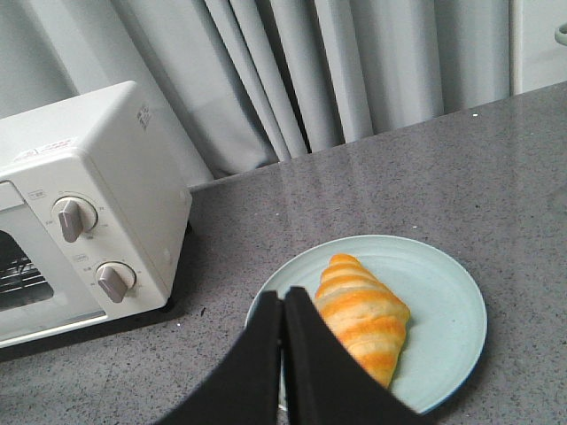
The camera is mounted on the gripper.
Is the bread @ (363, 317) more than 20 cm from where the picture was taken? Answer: yes
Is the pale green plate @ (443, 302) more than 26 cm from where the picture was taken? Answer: yes
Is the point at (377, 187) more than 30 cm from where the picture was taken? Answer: yes
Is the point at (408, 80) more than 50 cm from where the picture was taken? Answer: yes
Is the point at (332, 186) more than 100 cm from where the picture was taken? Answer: no
